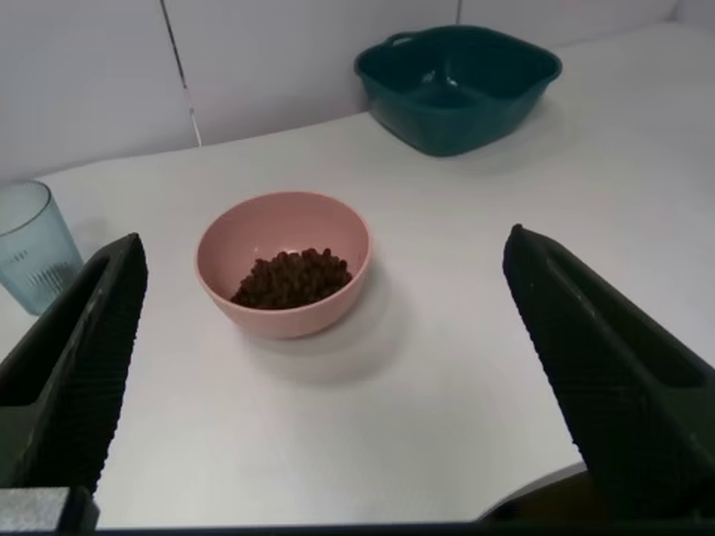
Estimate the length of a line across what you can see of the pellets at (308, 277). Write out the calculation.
True span ≈ 10.0 cm
Edge pixels: (240, 285), (349, 273)
Span in pixels = √((349 − 240)² + (285 − 273)²) = 110 px
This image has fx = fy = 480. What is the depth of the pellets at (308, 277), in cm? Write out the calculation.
Depth = focal length × true span ÷ span in pixels = 480 × 10.0 ÷ 110 = 43.6 cm
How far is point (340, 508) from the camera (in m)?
0.315
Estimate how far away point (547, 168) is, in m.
0.540
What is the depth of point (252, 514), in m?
0.318
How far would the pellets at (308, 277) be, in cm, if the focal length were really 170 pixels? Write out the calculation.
Depth = focal length × true span ÷ span in pixels = 170 × 10.0 ÷ 110 = 15.5 cm
